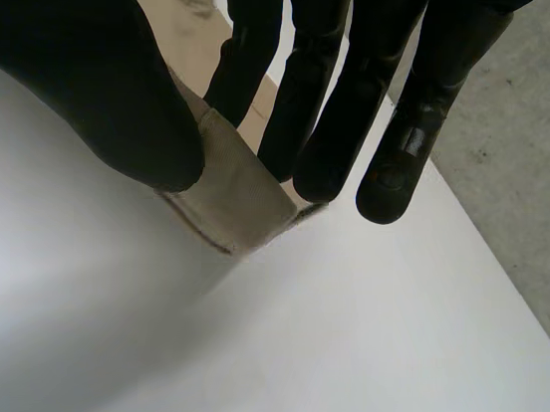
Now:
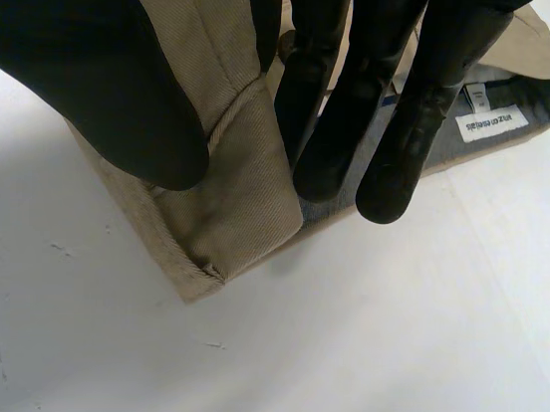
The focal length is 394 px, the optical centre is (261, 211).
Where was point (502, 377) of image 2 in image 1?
out of view
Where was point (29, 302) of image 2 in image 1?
out of view
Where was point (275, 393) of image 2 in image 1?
out of view
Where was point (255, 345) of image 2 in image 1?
out of view
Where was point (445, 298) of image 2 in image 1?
out of view
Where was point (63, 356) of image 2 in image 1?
out of view
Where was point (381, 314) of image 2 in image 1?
out of view
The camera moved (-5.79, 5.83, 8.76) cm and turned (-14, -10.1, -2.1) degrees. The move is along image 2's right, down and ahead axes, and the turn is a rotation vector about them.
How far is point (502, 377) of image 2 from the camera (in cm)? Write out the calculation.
Same point in image 1: out of view, so can't triangulate
Depth by eye ≈ 20.6 cm
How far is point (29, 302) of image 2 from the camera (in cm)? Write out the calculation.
Same point in image 1: out of view, so can't triangulate
Depth by eye ≈ 12.0 cm
